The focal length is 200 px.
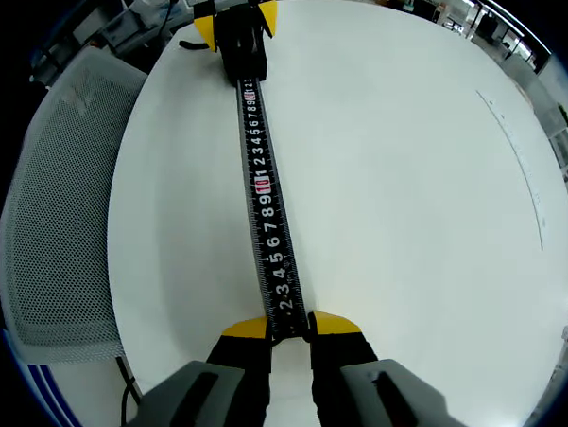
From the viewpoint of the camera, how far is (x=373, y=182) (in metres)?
0.142

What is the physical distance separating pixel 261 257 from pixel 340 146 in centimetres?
10.7

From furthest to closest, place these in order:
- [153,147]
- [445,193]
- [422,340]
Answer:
[153,147]
[445,193]
[422,340]

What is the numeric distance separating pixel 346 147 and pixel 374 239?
0.077 metres

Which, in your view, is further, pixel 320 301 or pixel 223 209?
pixel 223 209

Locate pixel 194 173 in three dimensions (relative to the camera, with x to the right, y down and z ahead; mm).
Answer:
(-77, -34, 157)

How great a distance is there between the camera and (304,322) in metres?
0.107

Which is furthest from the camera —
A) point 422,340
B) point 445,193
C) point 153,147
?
point 153,147

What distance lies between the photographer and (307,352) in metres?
0.113

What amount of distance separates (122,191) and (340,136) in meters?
0.225

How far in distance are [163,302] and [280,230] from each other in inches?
4.49

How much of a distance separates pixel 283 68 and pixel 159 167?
0.563ft

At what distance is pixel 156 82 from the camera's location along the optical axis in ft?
0.709

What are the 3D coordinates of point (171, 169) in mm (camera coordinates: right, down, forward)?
(-104, -42, 162)

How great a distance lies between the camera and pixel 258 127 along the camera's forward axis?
0.154m

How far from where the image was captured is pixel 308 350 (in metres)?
0.113

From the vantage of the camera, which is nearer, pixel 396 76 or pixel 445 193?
pixel 445 193

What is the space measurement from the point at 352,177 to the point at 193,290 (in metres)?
0.147

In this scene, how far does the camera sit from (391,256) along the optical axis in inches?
4.98

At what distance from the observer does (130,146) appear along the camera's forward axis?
18.0 centimetres

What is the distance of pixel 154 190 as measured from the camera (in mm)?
158

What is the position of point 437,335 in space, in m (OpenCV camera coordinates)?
(0.124, 0.099, 0.104)
